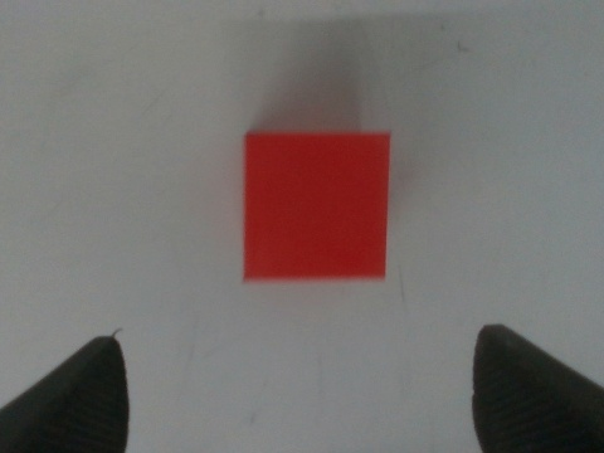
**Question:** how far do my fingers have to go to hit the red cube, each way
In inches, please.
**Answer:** Right: 0.3 inches, up: 0.7 inches and forward: 3.3 inches.

